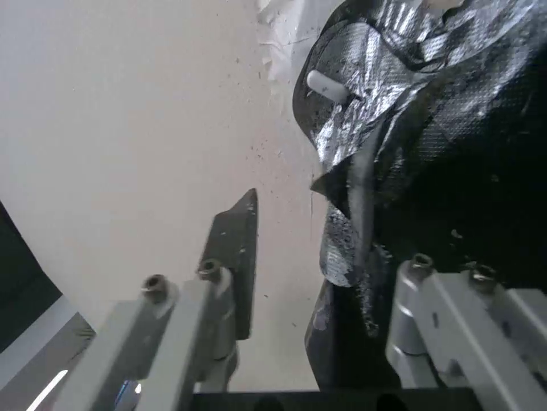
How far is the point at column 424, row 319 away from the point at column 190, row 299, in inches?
Around 3 in.
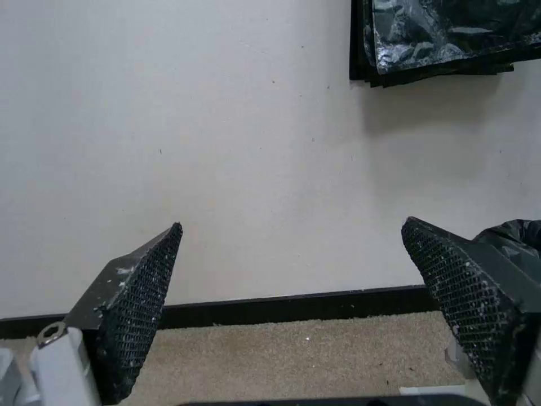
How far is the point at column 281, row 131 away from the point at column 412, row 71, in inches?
Around 10 in.
